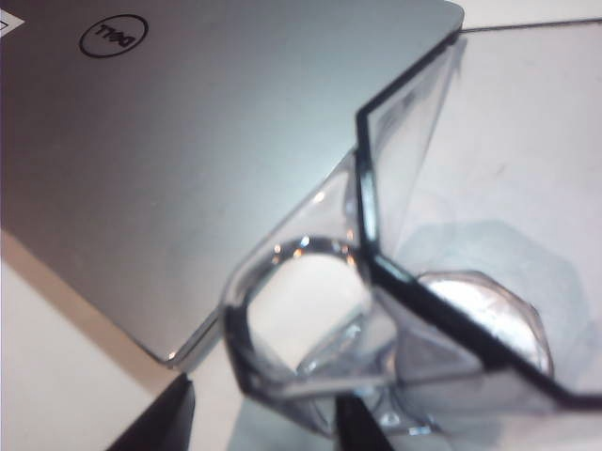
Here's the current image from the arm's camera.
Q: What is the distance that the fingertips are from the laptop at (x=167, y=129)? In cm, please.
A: 14
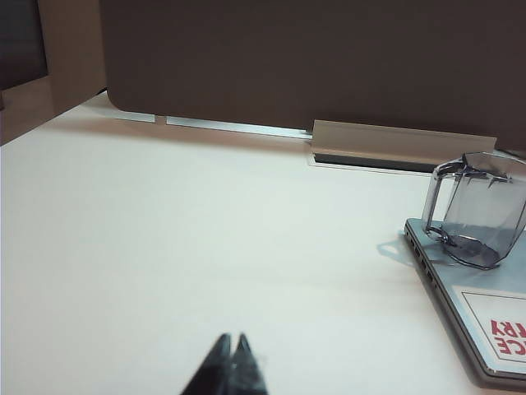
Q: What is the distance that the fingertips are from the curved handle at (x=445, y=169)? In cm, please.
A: 34
